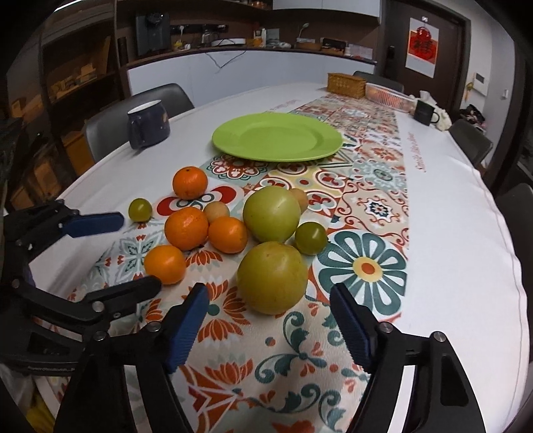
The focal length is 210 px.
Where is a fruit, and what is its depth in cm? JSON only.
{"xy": [272, 271], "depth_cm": 12.0}
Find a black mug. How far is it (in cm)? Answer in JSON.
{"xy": [424, 112], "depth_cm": 55.4}
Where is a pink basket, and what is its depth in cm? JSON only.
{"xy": [382, 95], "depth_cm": 66.1}
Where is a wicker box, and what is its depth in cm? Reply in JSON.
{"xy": [345, 85], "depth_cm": 68.7}
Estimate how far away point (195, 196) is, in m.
0.220
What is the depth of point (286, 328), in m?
0.136
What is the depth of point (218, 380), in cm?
10.8
